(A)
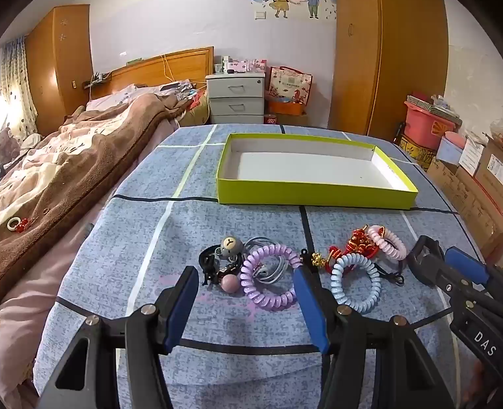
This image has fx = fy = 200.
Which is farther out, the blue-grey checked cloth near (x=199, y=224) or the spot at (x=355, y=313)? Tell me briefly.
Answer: The blue-grey checked cloth near (x=199, y=224) is deeper.
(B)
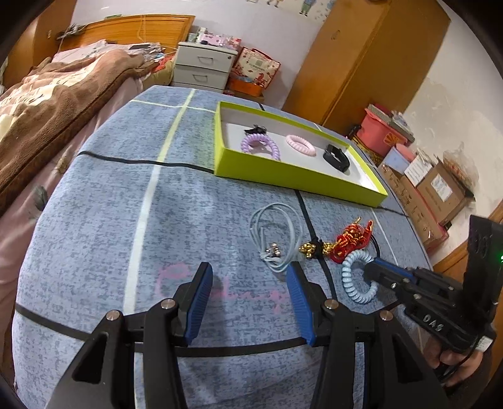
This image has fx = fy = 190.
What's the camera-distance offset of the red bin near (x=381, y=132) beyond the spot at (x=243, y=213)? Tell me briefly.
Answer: That's about 68.2 cm.
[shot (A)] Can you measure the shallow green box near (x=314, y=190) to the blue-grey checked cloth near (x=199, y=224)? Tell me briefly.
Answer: 13.0 cm or so.
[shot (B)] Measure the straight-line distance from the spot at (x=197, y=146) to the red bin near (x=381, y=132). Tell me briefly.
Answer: I'd say 113.3 cm.
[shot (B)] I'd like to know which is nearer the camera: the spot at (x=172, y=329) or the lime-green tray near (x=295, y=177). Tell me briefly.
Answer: the spot at (x=172, y=329)
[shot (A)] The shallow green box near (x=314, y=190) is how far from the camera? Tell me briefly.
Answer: Estimated at 21.8 cm.
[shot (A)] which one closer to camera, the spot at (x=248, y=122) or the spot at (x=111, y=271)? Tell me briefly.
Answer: Closer: the spot at (x=111, y=271)
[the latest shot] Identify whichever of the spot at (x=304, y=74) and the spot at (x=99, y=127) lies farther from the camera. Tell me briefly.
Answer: the spot at (x=304, y=74)
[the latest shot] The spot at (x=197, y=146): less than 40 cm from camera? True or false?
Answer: True.
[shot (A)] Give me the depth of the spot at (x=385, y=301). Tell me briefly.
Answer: The spot at (x=385, y=301) sits about 13.8 cm away.
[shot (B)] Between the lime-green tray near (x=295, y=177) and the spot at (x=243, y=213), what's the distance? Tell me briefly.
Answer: 7.5 cm or so.
